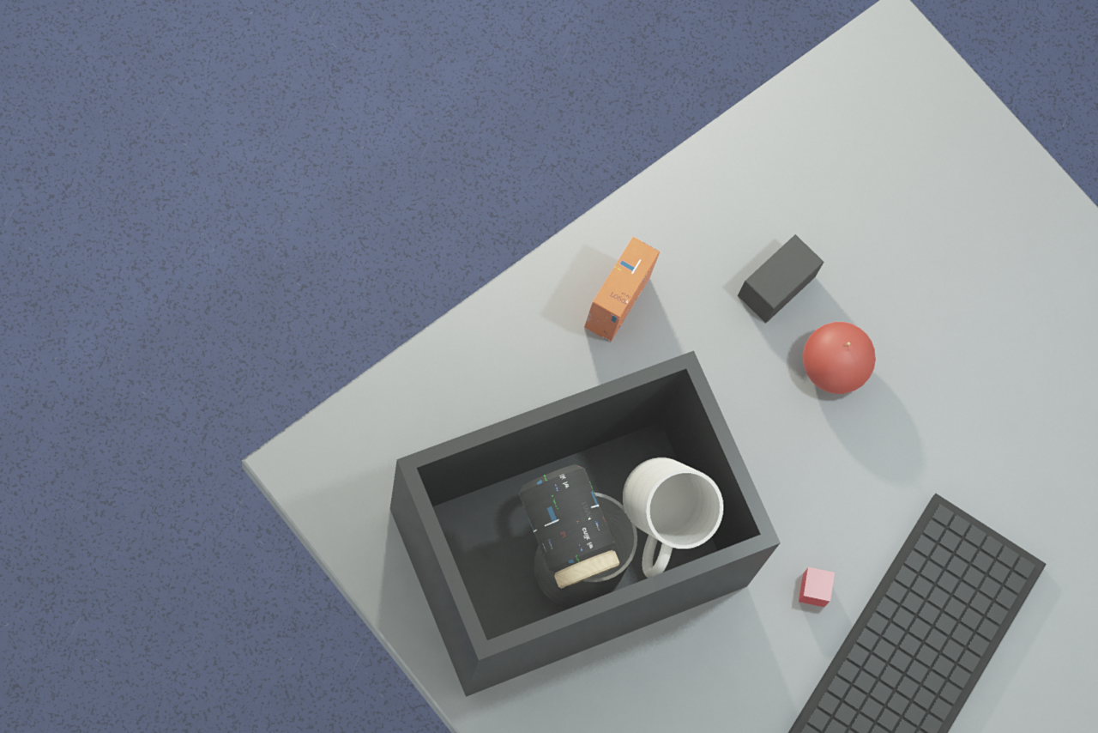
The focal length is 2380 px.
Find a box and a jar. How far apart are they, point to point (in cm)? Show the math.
Box: at (780, 278), depth ≈ 240.5 cm
Jar: at (569, 525), depth ≈ 215.2 cm
Offset in the image plane ≈ 31.8 cm
Depth offset = 240.5 - 215.2 = 25.3 cm
Distance = sqrt(offset in the image plane^2 + depth offset^2) = sqrt(31.8^2 + 25.3^2) = 40.6 cm
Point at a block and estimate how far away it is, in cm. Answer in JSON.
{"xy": [816, 587], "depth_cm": 232.3}
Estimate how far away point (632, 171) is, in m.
3.179
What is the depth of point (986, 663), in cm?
232.9
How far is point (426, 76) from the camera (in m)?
3.194
